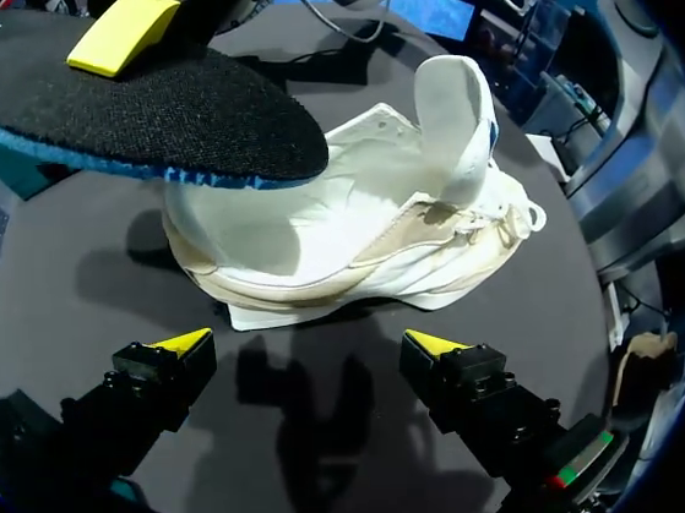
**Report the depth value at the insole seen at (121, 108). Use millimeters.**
38 mm

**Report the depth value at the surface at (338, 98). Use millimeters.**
293 mm

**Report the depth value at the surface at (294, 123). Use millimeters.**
84 mm

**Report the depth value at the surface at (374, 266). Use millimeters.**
120 mm

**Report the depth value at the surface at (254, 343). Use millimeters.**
181 mm

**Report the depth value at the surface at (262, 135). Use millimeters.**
70 mm

